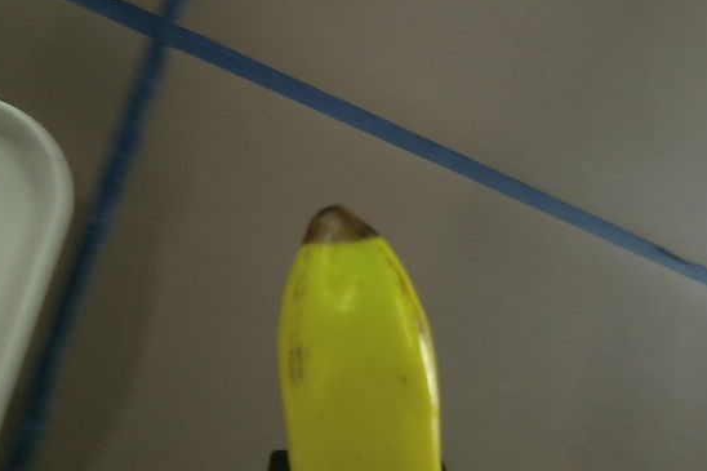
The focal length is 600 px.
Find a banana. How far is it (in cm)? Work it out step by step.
Position in the image: (358, 364)
Edge pixels: (279, 343), (430, 336)
Span in pixels = sqrt((430 - 279)**2 + (343 - 336)**2) = 151 px
Real span ~ 3.2 cm
Depth = focal length * real span / span in pixels = 600 * 3.2 / 151 = 12.7 cm
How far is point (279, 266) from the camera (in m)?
0.266
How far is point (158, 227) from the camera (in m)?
0.250
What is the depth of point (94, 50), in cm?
24.8
